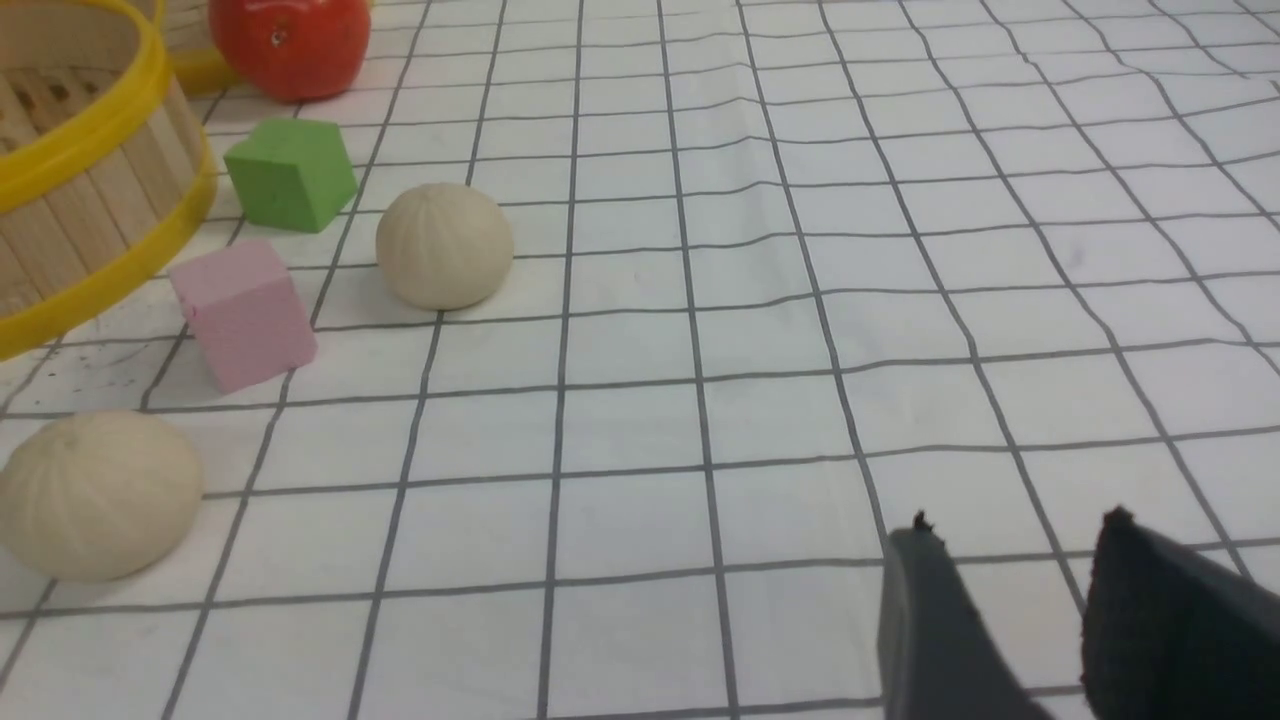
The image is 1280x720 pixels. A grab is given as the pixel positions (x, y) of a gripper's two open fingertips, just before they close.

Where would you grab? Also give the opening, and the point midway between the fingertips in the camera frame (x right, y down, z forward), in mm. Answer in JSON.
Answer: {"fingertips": [[339, 289], [555, 249]], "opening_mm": 83, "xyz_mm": [-81, -41, 350]}

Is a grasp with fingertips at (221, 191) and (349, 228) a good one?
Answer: No

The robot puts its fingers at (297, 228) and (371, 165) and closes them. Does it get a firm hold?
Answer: Yes

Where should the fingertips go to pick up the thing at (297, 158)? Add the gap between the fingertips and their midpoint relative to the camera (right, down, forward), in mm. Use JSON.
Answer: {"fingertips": [[237, 233], [358, 153]], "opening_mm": 72, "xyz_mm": [-157, -82, 401]}

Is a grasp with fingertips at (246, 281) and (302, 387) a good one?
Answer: Yes

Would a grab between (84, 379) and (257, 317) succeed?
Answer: No

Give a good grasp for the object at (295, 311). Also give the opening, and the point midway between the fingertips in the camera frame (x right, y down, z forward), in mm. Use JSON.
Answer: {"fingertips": [[174, 366], [335, 307]], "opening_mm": 57, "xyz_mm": [-144, -15, 328]}

